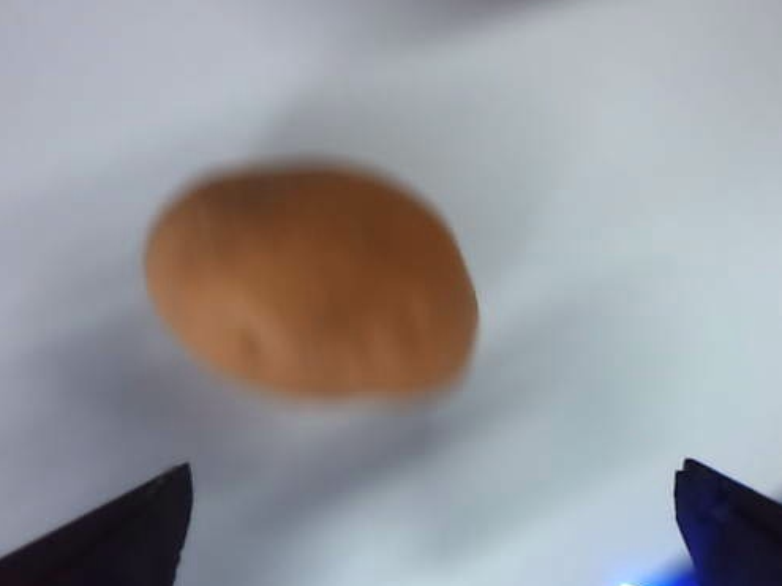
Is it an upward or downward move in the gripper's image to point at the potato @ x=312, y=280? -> up
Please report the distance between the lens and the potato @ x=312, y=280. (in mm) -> approx. 168 mm
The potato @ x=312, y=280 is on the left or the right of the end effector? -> left
